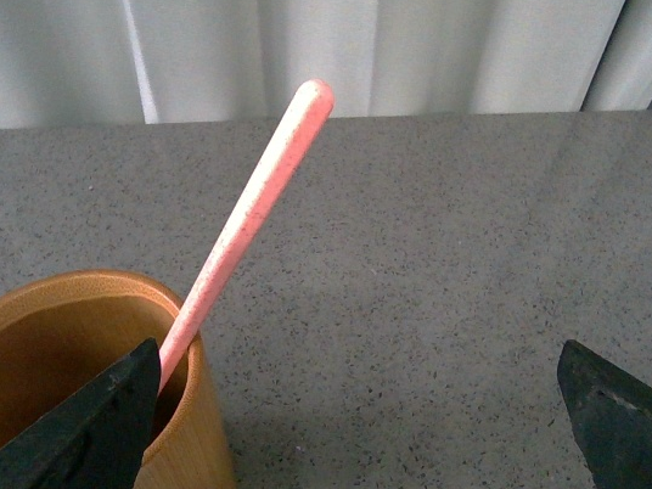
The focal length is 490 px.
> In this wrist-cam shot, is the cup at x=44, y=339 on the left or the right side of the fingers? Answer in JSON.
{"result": "left"}
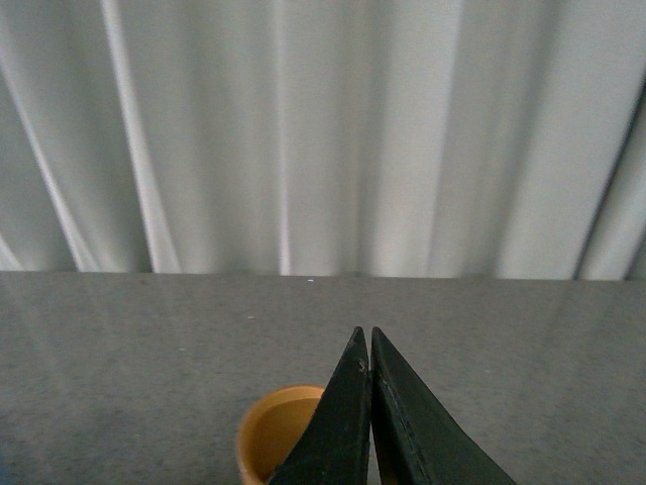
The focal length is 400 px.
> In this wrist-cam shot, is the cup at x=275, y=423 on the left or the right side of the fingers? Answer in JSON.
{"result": "left"}
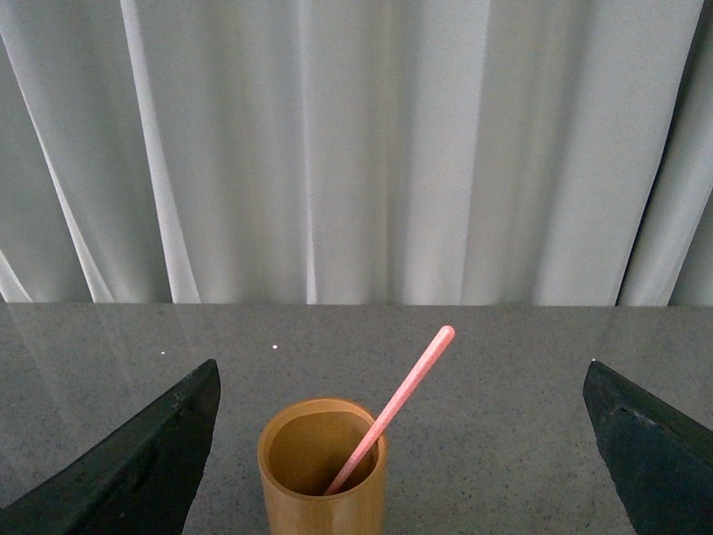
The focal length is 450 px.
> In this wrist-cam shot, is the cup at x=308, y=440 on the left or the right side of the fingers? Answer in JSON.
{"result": "left"}
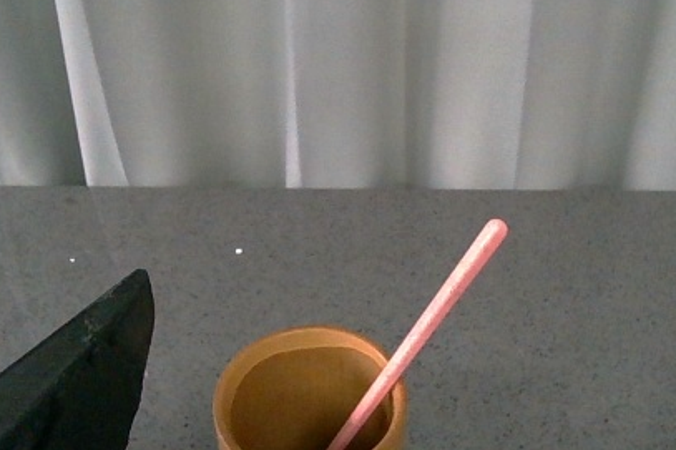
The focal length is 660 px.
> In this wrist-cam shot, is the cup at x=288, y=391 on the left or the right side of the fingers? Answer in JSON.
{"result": "left"}
